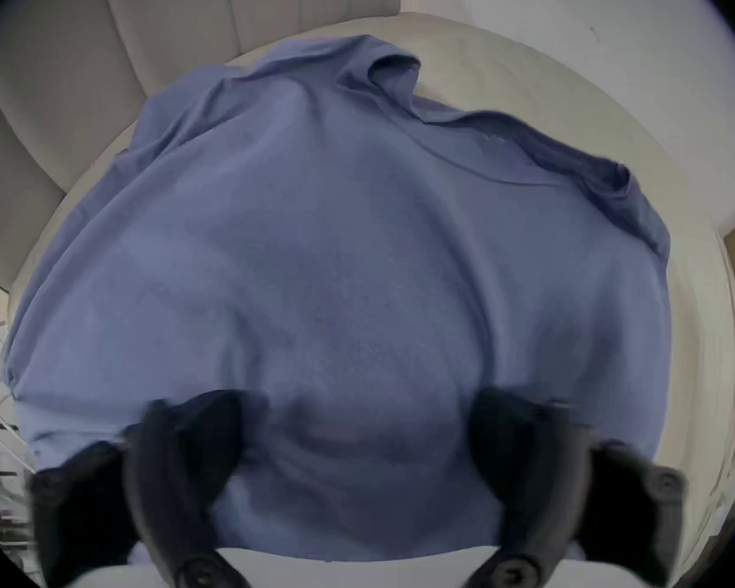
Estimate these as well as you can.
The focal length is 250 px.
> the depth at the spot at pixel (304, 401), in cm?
Roughly 9.8 centimetres.
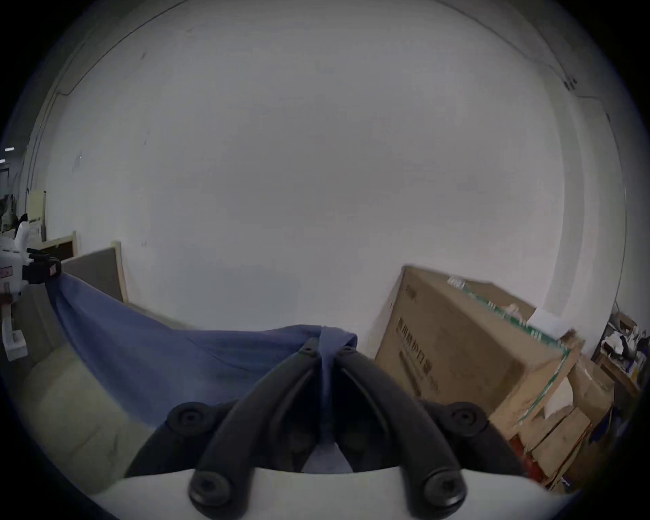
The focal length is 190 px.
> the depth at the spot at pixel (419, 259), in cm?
Roughly 73.6 centimetres.
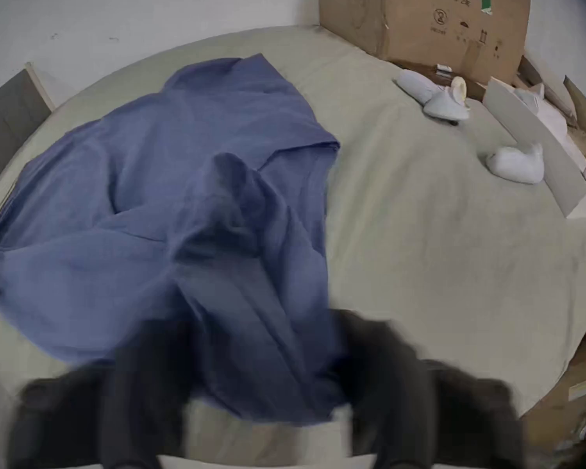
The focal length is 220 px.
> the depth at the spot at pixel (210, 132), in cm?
Roughly 20.0 centimetres.
